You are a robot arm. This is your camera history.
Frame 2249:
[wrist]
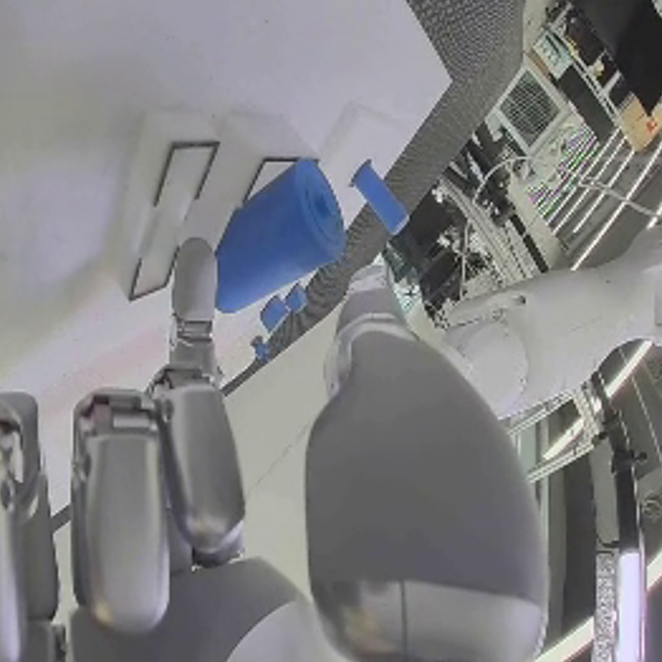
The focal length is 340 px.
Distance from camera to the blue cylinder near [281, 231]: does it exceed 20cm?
No

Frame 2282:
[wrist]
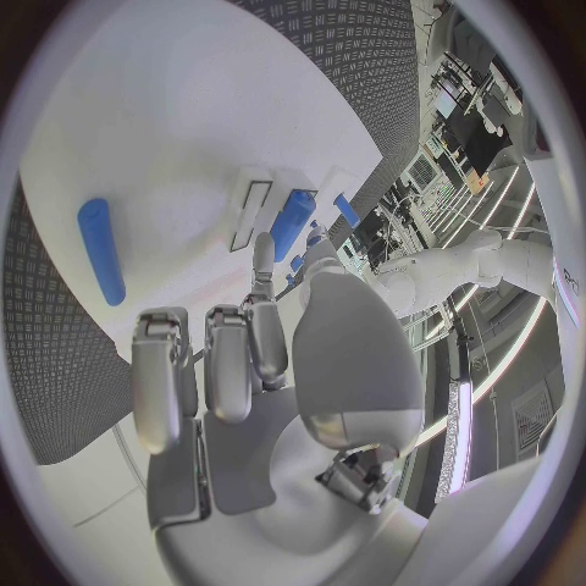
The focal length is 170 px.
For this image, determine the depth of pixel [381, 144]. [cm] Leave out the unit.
19.6

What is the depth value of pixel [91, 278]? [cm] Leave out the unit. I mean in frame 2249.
10.3

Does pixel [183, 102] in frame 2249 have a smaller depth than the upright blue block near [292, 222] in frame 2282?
Yes

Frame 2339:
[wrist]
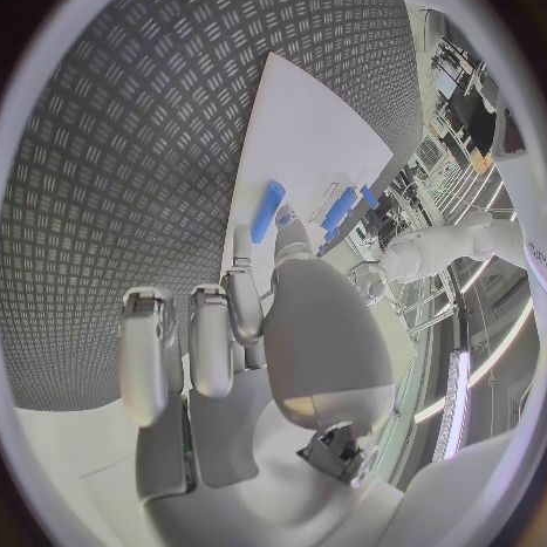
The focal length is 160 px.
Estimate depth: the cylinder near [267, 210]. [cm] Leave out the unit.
12.6

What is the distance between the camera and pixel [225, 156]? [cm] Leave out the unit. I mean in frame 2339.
8.5

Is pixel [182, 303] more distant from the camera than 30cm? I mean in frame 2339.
No

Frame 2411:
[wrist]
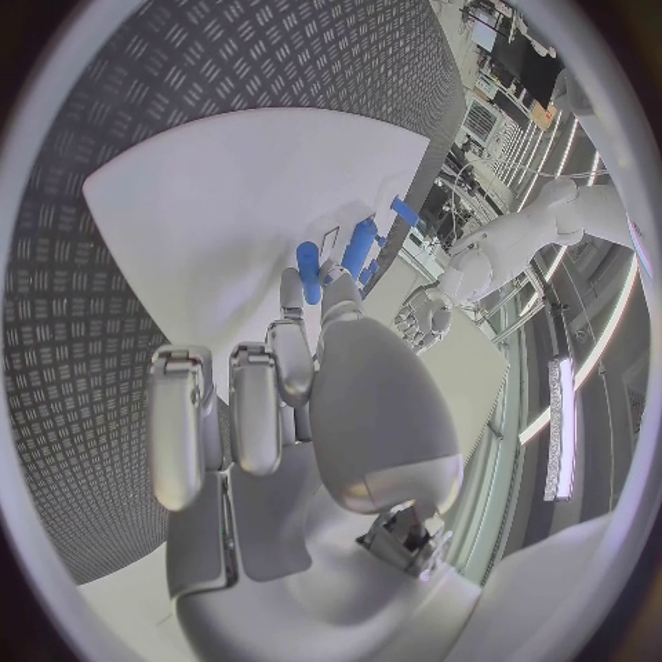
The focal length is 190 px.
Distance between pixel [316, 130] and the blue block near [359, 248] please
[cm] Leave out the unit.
9.6

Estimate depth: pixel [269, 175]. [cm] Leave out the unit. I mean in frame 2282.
10.4

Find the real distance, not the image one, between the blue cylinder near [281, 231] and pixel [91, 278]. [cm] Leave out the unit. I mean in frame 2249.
7.2

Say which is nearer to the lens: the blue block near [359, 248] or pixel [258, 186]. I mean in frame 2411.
pixel [258, 186]

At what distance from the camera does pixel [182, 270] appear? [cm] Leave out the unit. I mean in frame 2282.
12.1

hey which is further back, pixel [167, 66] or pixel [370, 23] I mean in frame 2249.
pixel [370, 23]

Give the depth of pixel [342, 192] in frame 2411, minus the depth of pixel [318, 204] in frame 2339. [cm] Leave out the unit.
-6.2

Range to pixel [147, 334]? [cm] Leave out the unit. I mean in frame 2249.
16.1

